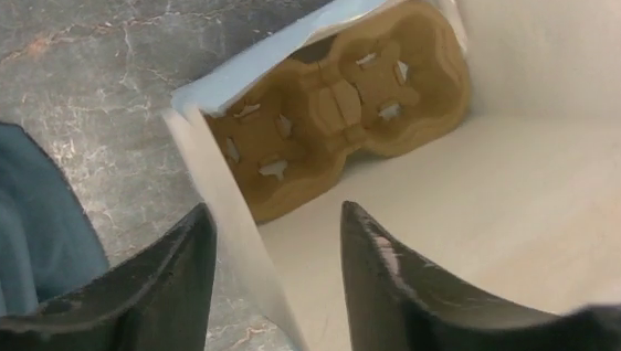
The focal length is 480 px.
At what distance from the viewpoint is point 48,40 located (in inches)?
12.65

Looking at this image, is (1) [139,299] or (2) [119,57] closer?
(1) [139,299]

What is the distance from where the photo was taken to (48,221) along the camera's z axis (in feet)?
1.05

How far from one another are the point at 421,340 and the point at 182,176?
323mm

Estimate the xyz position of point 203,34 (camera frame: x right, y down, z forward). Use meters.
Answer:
(-0.081, -0.107, 0.353)

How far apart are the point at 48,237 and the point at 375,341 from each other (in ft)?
0.97

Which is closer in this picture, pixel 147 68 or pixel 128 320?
pixel 128 320

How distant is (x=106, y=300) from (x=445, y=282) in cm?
5.9

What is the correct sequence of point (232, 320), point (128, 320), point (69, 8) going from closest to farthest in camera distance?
point (128, 320) < point (69, 8) < point (232, 320)

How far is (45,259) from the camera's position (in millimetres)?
319

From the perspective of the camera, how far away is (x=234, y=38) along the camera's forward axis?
0.36 meters

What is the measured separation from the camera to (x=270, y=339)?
0.42m

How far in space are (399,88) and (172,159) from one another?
0.18 metres

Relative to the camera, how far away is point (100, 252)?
35.5 centimetres

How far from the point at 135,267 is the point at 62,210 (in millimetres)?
277

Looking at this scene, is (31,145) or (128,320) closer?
(128,320)

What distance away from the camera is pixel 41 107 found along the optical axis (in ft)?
1.08

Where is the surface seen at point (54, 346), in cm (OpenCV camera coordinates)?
(-2.5, 1.6, 4.5)

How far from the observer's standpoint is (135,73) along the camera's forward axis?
0.34 m

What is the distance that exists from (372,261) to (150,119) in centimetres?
29.2

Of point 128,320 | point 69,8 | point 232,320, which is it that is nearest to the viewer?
point 128,320

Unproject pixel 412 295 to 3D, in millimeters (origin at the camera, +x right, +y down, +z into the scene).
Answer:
(17, 20, 81)

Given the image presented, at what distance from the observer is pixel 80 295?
0.08 metres
